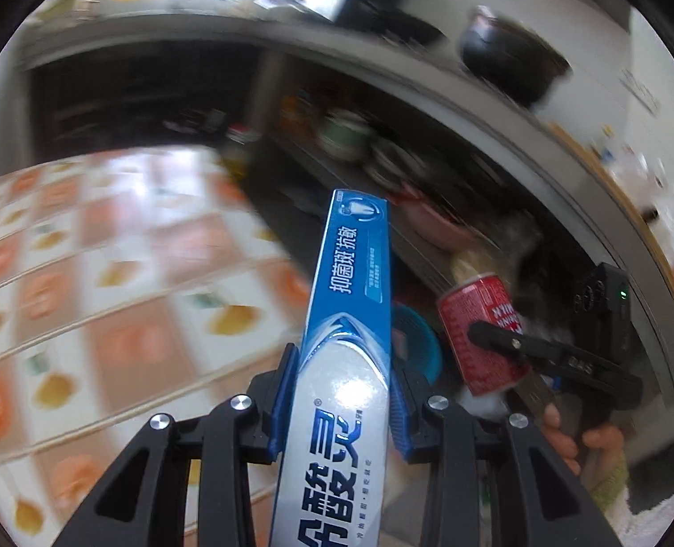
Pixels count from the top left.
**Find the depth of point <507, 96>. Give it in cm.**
48.5

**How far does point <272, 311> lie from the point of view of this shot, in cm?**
27.0

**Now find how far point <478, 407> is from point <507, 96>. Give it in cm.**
79.8

